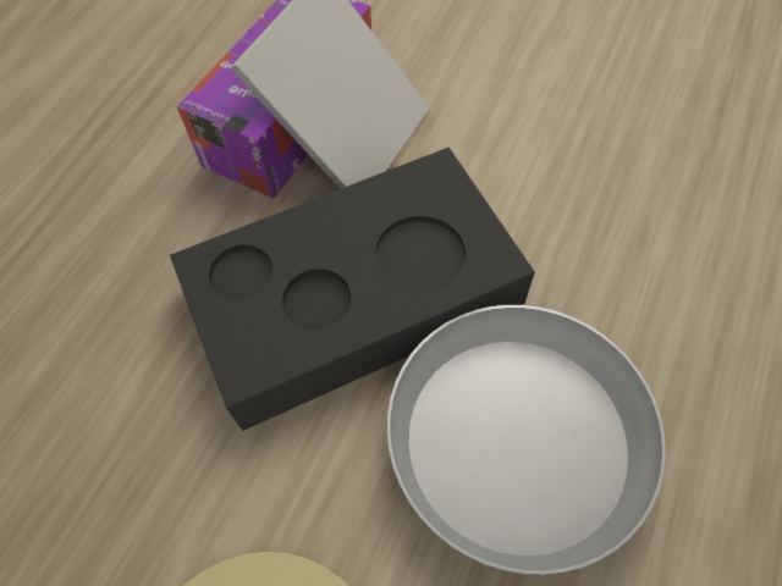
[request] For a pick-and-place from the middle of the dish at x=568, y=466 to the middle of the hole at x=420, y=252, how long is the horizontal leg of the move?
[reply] ~9 cm
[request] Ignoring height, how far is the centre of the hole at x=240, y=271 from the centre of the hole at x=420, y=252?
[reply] ~8 cm
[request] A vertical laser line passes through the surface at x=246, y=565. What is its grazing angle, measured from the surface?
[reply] ~90°
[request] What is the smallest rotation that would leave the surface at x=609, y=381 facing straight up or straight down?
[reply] ~52°
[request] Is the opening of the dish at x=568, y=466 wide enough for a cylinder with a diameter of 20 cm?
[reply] no
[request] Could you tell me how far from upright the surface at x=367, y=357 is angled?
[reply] ~0°
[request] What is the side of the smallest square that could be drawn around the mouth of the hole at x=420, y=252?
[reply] ~4 cm
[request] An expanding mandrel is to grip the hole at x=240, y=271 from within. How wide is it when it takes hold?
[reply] ~3 cm
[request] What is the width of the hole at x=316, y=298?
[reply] ~3 cm
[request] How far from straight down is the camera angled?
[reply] ~29°
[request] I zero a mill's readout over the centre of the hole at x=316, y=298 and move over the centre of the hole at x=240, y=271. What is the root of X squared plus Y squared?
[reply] ~4 cm
